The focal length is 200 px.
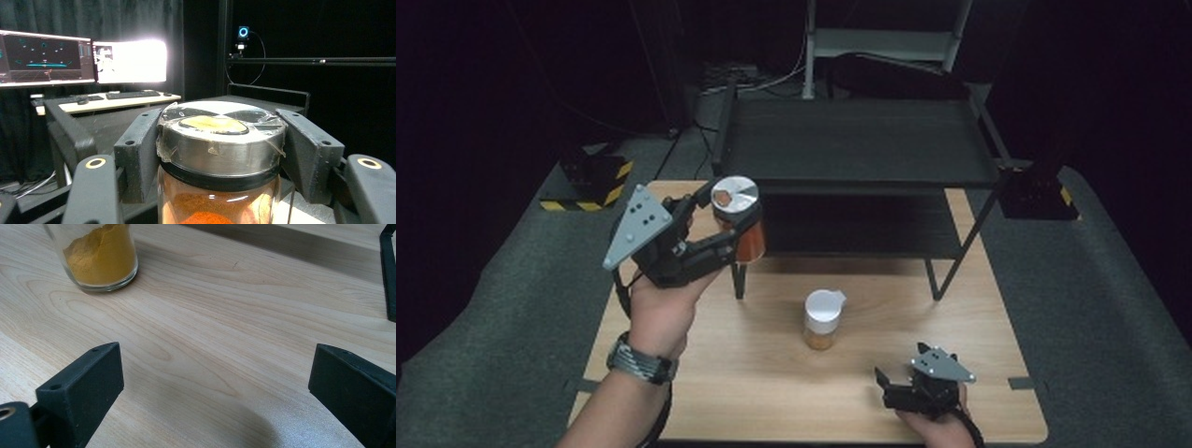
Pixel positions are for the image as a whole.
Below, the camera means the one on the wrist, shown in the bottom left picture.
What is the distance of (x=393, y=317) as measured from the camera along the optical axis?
18.6 cm

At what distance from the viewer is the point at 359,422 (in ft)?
0.220

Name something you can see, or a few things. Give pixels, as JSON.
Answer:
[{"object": "yellow powder jar", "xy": [95, 256]}]
